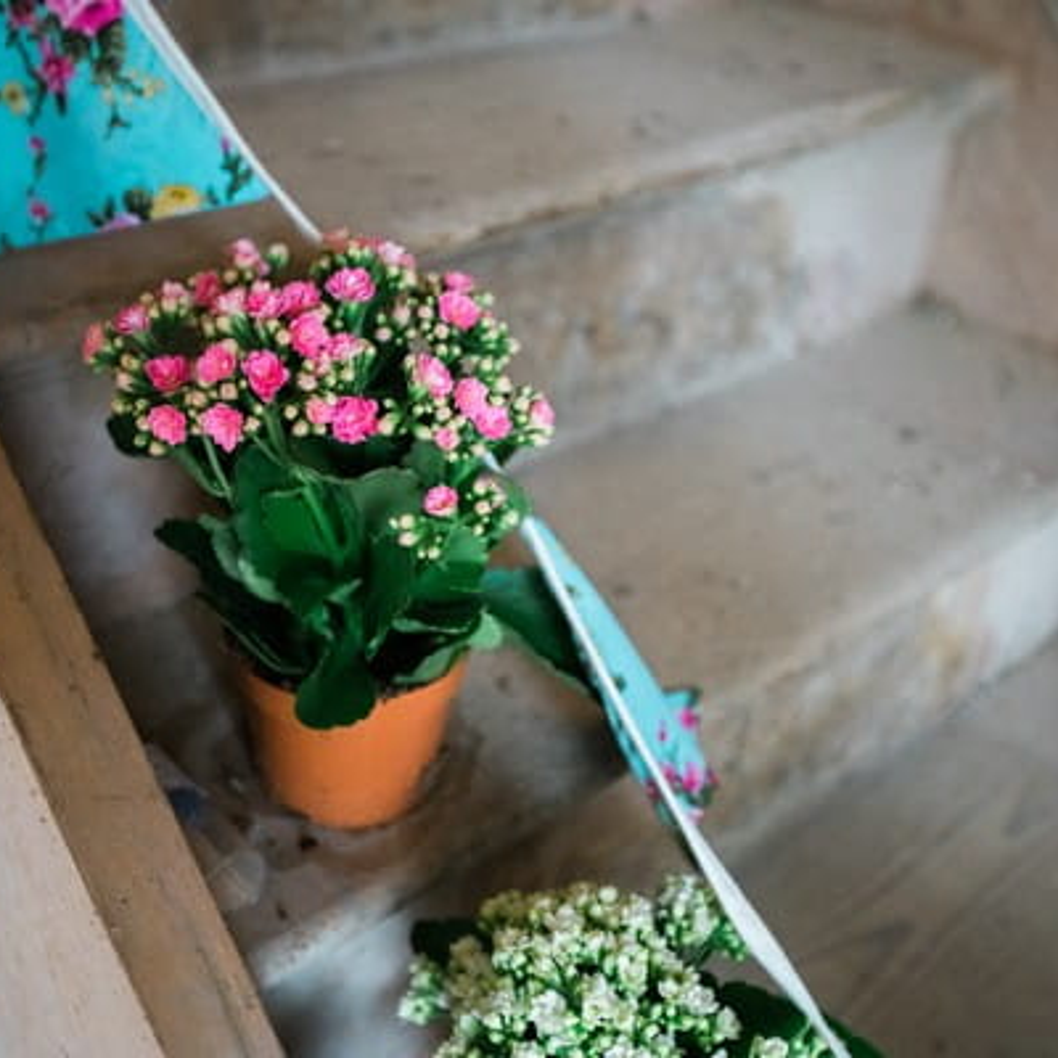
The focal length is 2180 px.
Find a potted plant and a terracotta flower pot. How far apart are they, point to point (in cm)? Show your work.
Potted plant: pixel (337, 495), depth ≈ 99.2 cm
Terracotta flower pot: pixel (350, 752), depth ≈ 108.8 cm
Difference across the image ≈ 12.6 cm
Depth difference = 108.8 − 99.2 = 9.6 cm
Straight-line distance = √(difference across the image² + depth difference²) = √(12.6² + 9.6²) = 15.8 cm
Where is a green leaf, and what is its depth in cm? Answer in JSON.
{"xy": [239, 601], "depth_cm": 104.6}
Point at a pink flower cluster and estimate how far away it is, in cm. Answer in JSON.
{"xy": [329, 374], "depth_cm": 95.9}
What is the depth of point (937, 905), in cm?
139.4
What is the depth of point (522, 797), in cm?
116.7
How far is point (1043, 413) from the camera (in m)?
1.553
